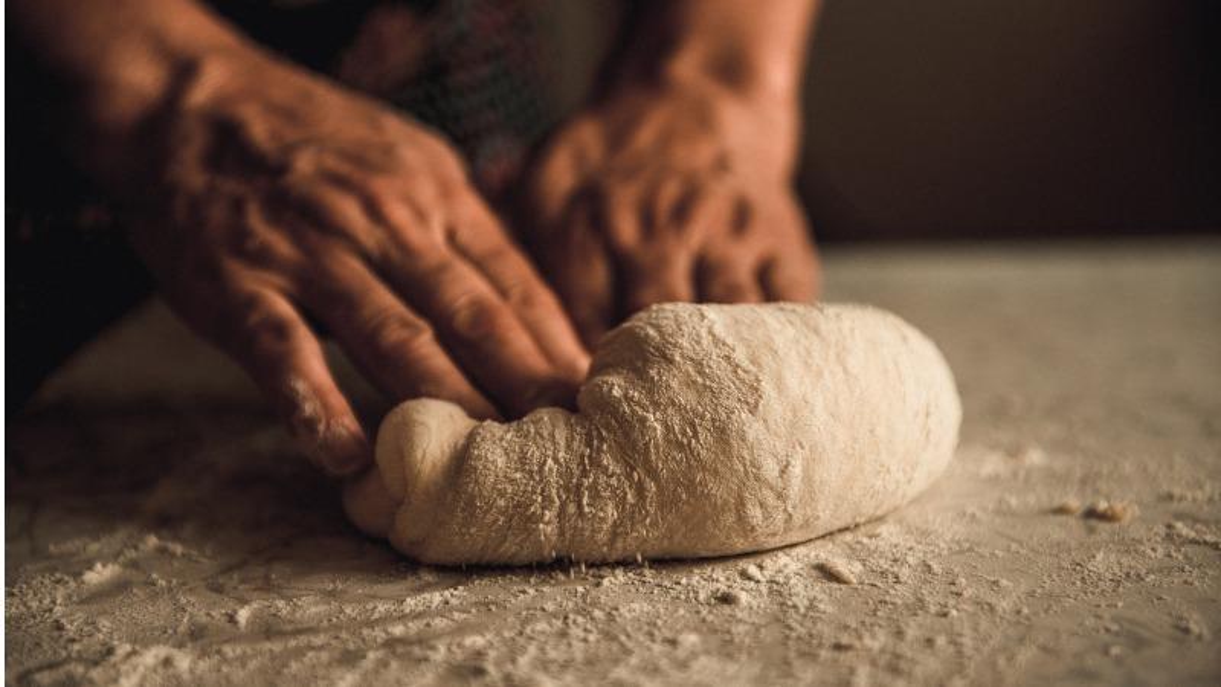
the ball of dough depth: 52.5cm
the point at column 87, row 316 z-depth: 71.7cm
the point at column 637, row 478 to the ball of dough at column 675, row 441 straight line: 1.9cm
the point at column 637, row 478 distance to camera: 52.5cm
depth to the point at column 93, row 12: 66.7cm
